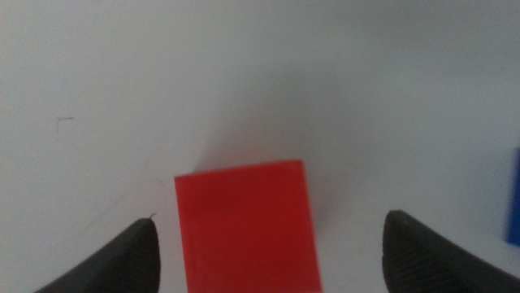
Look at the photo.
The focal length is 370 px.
To line the gripper up with the red cube near column 245, row 224, it needs to move 0.4 inches to the left.
In camera coordinates, the red cube near column 245, row 224 has a depth of 5.8 inches.
